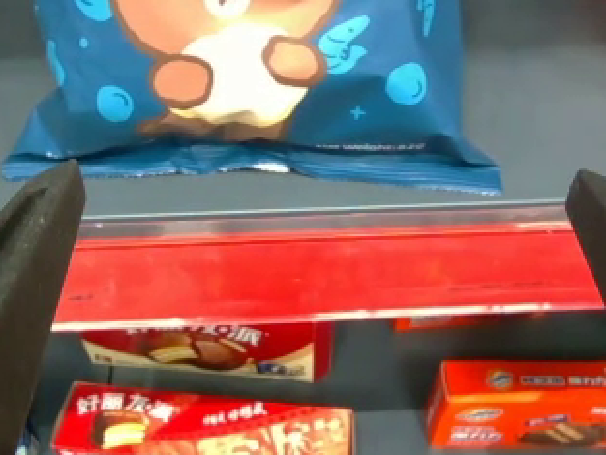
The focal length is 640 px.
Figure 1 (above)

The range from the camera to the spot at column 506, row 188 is 27.4 centimetres.
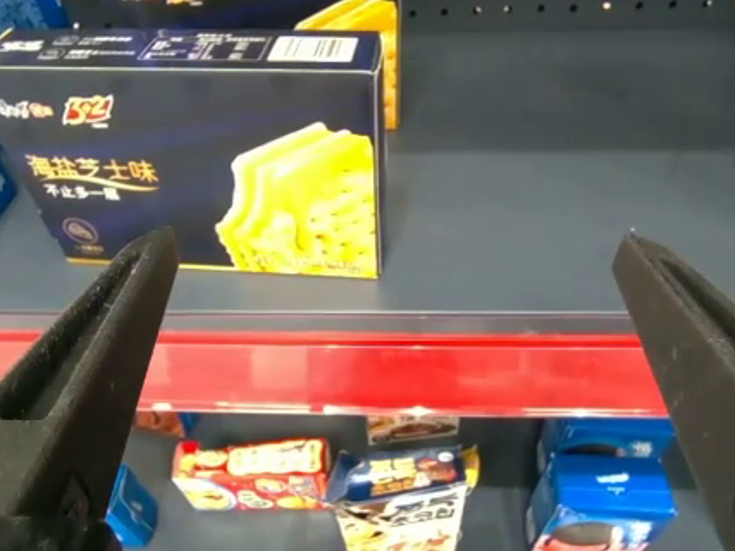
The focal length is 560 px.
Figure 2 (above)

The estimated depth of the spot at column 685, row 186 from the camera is 31.0 centimetres.
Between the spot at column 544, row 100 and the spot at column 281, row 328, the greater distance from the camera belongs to the spot at column 544, row 100.
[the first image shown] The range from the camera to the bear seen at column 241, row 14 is 22.9 centimetres.
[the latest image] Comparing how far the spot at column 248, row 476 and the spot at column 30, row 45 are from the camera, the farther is the spot at column 248, row 476.
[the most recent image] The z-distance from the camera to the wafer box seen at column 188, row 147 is 22.2 centimetres.
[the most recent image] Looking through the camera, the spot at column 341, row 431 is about 62.5 centimetres away.
